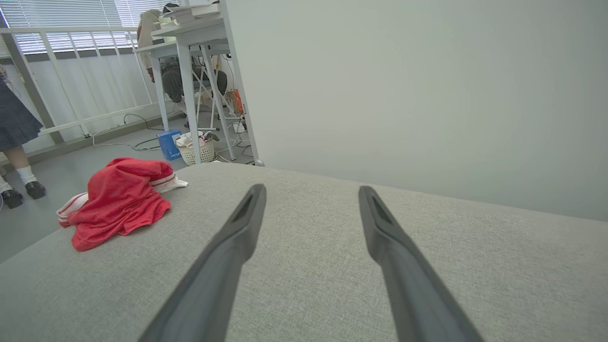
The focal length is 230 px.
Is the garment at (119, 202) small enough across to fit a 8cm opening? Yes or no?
no
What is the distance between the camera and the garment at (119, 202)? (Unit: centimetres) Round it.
36cm
